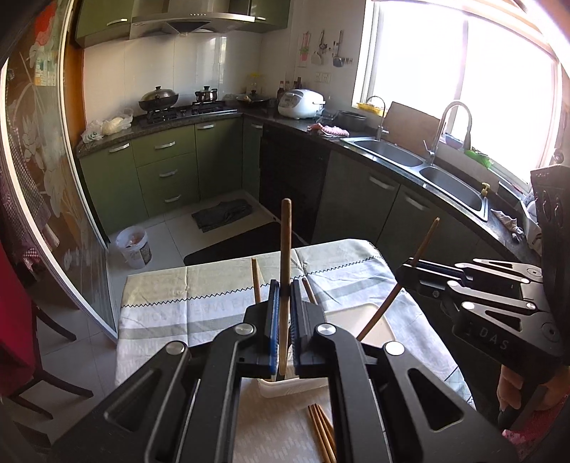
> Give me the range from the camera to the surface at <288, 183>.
1.38m or so.
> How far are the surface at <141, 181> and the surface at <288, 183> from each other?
It comes to 1.04m.
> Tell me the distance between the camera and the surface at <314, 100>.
That's 1.30m.
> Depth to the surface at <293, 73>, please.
The camera is 1.54m from the surface at <293, 73>.
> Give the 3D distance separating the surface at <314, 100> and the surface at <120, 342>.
My estimate is 1.59m.
